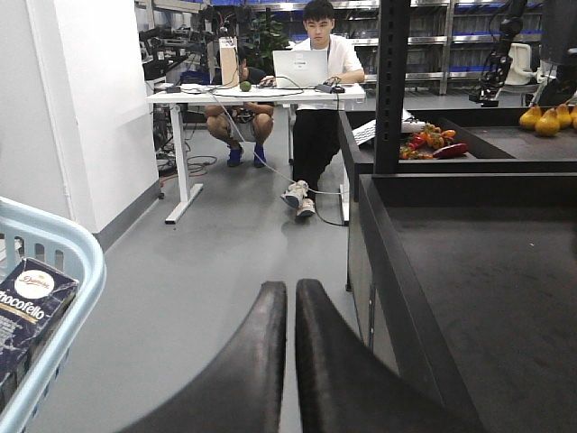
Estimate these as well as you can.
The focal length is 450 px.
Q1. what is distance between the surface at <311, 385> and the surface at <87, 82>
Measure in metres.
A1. 2.39

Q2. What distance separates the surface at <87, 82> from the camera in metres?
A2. 2.18

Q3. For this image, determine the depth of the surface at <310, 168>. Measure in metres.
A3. 2.89

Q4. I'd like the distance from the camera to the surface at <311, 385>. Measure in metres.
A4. 0.08

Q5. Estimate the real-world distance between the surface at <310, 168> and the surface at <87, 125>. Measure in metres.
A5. 1.34

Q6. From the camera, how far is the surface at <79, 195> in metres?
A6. 2.22

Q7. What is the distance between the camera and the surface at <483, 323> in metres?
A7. 0.59

